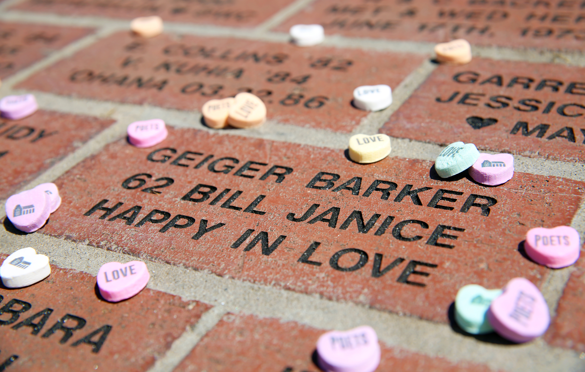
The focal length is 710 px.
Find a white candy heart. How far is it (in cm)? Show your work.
Position in the image: (372, 97)
Endpoints: (353, 98), (391, 96)
Size in the image = sqrt((391 - 353)^2 + (98 - 96)^2) = 38 px
Physical size ≈ 1.7 cm
Depth = focal length * physical size / size in the image = 710 * 1.7 / 38 = 31.8 cm
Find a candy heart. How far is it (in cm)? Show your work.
Position in the image: (519, 311)
Endpoints: (518, 341), (520, 277)
Size in the image = sqrt((520 - 518)^2 + (341 - 277)^2) = 64 px
Physical size ≈ 2.0 cm
Depth = focal length * physical size / size in the image = 710 * 2.0 / 64 = 22.2 cm
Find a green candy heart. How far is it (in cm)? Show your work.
Position in the image: (474, 308)
Endpoints: (471, 333), (477, 285)
Size in the image = sqrt((477 - 471)^2 + (333 - 285)^2) = 48 px
Physical size ≈ 1.6 cm
Depth = focal length * physical size / size in the image = 710 * 1.6 / 48 = 23.7 cm
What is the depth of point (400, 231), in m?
0.258
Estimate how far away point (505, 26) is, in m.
0.377
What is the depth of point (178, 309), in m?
0.243
